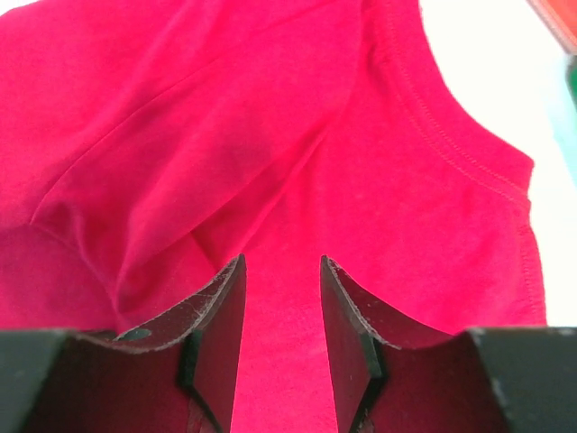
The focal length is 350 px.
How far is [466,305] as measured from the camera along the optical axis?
203 millimetres

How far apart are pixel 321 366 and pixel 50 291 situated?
0.166m

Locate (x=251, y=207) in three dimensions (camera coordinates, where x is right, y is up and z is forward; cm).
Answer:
(-2.0, 0.6, 19.9)

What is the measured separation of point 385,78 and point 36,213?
0.204m

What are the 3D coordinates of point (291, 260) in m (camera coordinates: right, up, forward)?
(0.003, -0.025, 0.204)

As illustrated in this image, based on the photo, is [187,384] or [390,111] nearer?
[187,384]

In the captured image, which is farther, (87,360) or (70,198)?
(70,198)

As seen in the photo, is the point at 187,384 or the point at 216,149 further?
the point at 216,149

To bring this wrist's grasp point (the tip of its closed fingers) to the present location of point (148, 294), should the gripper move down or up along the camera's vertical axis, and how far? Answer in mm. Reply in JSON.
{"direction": "down", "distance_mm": 21}

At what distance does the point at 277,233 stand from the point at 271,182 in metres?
0.029

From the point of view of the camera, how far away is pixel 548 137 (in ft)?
0.662

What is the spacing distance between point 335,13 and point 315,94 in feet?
0.144

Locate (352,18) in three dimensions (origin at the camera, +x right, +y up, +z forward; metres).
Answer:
(0.036, 0.108, 0.190)

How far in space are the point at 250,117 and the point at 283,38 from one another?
0.151 ft

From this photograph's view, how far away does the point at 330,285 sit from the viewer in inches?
4.56

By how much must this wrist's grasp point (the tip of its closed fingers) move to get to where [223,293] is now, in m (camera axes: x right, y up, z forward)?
(-0.017, -0.002, -0.046)

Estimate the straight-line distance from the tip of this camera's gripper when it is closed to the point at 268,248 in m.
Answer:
0.055

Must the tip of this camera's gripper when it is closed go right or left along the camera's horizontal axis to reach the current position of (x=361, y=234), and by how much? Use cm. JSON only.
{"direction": "right", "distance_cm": 4.5}

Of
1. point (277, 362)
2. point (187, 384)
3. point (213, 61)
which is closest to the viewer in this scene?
point (187, 384)

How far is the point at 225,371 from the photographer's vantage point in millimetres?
98

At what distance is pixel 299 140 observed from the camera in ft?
0.649

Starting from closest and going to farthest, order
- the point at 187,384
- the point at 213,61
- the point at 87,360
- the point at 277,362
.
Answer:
the point at 87,360, the point at 187,384, the point at 213,61, the point at 277,362

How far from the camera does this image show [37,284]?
205 millimetres

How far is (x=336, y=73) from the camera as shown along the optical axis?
0.634 feet

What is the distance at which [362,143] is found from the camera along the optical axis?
19.7 cm

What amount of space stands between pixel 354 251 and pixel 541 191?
116 millimetres

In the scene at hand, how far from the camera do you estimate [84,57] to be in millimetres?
192
